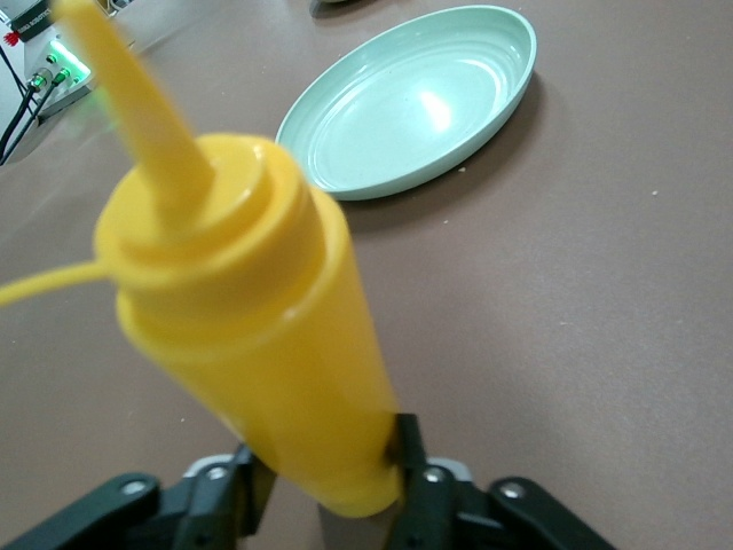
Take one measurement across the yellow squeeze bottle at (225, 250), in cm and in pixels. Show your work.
Actual size ≈ 3.7 cm
Endpoints: (139, 346), (298, 169)
Apparent size = √((298 − 139)² + (346 − 169)²) = 238 px
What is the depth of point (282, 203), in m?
0.06
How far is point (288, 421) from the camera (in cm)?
9.2
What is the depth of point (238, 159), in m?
0.07
